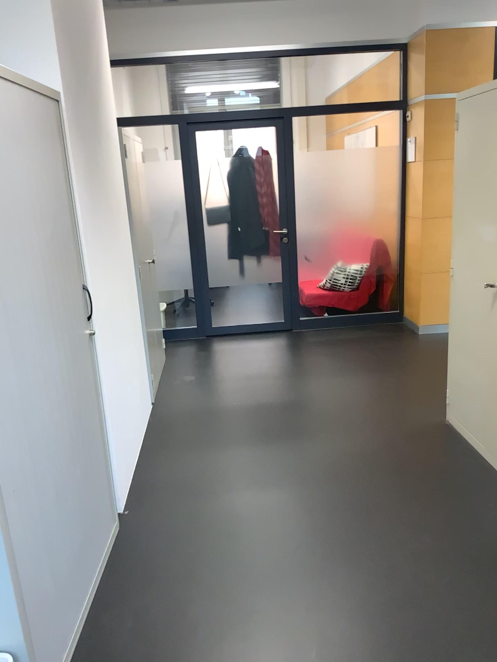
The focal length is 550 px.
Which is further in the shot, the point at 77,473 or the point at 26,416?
the point at 77,473

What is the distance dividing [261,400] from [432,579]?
6.40ft

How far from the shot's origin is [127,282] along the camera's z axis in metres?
3.38

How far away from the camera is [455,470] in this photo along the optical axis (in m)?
2.82

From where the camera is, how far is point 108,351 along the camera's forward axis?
8.81 ft

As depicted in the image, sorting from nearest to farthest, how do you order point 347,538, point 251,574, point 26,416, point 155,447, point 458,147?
point 26,416, point 251,574, point 347,538, point 458,147, point 155,447

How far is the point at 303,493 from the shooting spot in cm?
273

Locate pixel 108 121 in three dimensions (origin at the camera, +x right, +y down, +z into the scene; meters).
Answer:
(-0.75, -1.09, 2.98)

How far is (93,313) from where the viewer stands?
2.36m

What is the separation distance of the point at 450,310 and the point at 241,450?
4.84 ft

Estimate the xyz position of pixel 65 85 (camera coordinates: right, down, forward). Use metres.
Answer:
(-0.83, -1.09, 2.52)

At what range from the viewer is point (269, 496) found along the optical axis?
272 cm

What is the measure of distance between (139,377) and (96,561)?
157 centimetres

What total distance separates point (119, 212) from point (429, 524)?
230 centimetres

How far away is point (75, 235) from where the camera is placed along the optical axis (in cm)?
219

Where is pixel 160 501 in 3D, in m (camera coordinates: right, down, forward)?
(-0.43, 0.88, 2.73)

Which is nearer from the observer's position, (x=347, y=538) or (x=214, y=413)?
(x=347, y=538)

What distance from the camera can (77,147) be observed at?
2.54m

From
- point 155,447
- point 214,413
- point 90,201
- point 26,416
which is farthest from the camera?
point 214,413

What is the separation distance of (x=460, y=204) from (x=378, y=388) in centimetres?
153

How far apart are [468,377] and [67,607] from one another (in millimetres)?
2206

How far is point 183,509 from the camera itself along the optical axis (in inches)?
105

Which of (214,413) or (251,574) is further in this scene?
(214,413)
